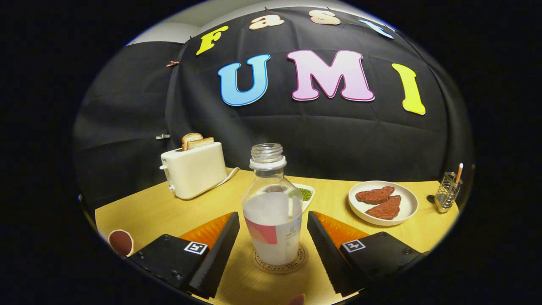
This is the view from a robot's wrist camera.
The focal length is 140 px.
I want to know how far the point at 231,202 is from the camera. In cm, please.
33.2

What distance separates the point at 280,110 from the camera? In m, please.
0.525

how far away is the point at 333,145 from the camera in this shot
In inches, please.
19.1

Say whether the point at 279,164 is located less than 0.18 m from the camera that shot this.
yes

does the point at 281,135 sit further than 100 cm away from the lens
no

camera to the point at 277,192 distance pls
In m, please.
0.109

